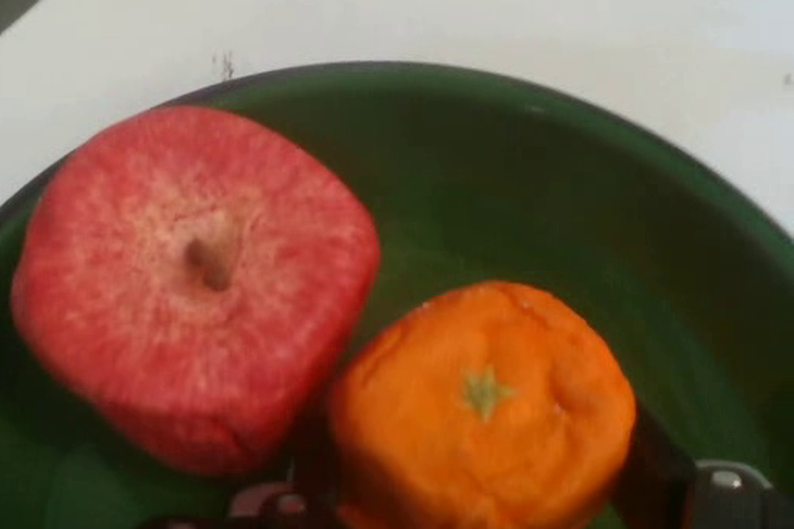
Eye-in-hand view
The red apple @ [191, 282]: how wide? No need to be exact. 7 cm
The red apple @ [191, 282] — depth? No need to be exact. 18 cm
